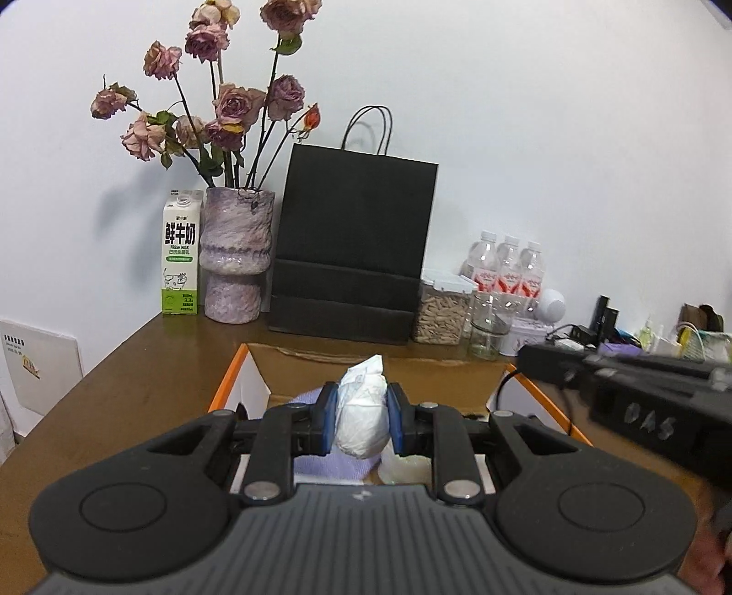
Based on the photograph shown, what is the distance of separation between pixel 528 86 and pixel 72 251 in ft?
3.860

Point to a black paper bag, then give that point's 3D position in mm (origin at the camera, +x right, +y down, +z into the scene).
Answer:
(352, 256), at (-19, -85, 585)

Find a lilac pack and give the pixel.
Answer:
[330, 467]

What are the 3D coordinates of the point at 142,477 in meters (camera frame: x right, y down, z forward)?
(-0.046, 0.036, 0.054)

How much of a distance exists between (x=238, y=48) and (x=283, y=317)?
0.582 m

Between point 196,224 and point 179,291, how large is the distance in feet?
0.426

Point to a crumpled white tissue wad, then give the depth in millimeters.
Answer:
(362, 412), 123 millimeters

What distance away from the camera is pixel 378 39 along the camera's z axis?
1.832 feet

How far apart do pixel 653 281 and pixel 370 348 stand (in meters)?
0.937

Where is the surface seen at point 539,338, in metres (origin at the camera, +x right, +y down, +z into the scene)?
(0.364, 0.066, 0.643)

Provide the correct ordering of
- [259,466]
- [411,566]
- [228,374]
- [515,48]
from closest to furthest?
[411,566] < [259,466] < [228,374] < [515,48]

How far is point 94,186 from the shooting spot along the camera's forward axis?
58.5 centimetres

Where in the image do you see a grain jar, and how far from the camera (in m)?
(442, 311), 0.631 m

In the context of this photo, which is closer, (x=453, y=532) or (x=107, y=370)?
(x=453, y=532)

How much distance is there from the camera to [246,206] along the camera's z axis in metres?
0.533

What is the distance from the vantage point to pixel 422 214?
0.567 m

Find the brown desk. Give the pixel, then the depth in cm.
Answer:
[137,375], 37.7 cm

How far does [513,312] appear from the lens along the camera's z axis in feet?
2.257

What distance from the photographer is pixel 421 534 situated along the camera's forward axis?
48mm

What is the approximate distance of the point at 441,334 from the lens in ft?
2.125

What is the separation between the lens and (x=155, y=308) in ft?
2.257

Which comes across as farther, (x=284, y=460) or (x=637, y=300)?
(x=637, y=300)

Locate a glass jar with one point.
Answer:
[490, 330]
